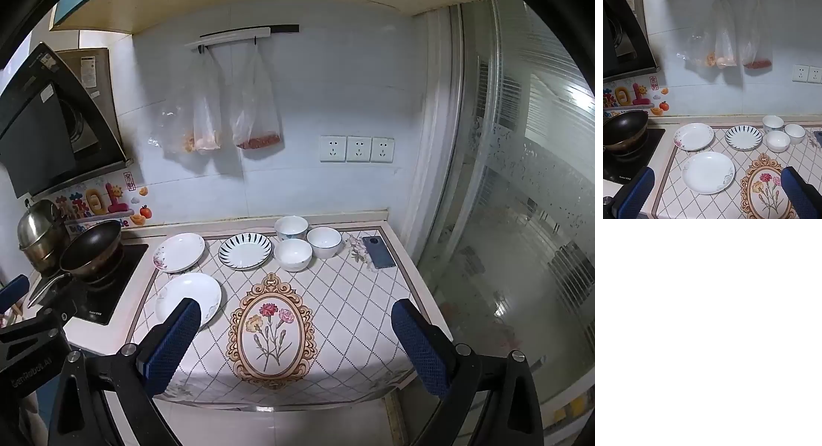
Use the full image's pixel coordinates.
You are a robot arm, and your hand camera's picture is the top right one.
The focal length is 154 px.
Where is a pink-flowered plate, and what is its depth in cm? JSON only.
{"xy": [694, 136], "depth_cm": 78.1}
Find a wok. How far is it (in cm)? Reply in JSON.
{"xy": [621, 131], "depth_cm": 73.3}
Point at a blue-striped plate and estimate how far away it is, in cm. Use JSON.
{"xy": [743, 137], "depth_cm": 75.1}
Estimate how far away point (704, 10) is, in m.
0.528
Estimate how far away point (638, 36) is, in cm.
48.5
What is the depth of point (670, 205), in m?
0.474
